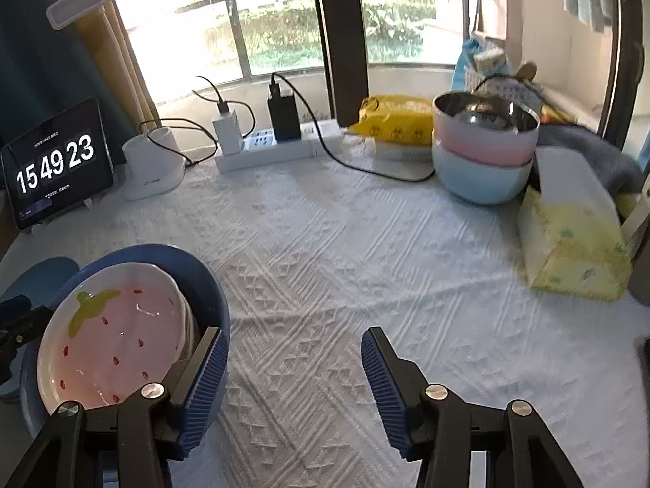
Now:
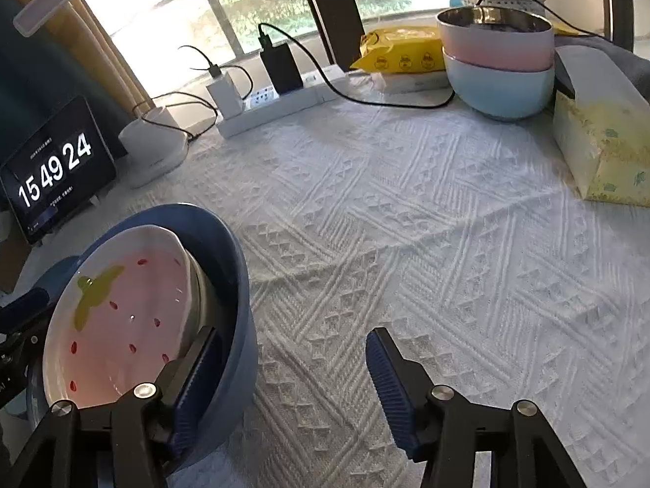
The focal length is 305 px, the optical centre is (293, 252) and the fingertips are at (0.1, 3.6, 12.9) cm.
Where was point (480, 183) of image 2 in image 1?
[437, 261]
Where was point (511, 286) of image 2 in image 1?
[443, 356]
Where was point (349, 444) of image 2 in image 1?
[290, 462]
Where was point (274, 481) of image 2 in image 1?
[226, 484]
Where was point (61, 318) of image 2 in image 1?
[58, 324]
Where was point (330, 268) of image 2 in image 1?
[295, 317]
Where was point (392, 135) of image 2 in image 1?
[370, 204]
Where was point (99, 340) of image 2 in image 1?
[89, 348]
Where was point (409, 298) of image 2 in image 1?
[355, 353]
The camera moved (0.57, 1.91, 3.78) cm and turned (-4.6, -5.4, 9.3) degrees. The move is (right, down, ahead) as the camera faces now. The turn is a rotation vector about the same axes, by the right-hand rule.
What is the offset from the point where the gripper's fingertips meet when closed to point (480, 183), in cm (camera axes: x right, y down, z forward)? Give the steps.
Match in image 1: (437, 261)
Lens distortion: too large to triangulate
Depth by eye ≈ 19.6 cm
Right of the camera ≈ 14.2 cm
Down from the camera ≈ -5.3 cm
Offset = (right, down, depth) − fingertips = (14.2, -5.3, 19.6) − (0.1, 3.6, 12.9) = (14.1, -8.9, 6.7) cm
Would the fingertips close on that exact spot? no
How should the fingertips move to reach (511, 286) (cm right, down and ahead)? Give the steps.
Match in image 1: (443, 356)
Lens distortion: too large to triangulate
Depth by eye ≈ 14.5 cm
Right of the camera ≈ 12.8 cm
Down from the camera ≈ 2.0 cm
Offset = (right, down, depth) − fingertips = (12.8, 2.0, 14.5) − (0.1, 3.6, 12.9) = (12.7, -1.6, 1.6) cm
Would the fingertips close on that exact spot? no
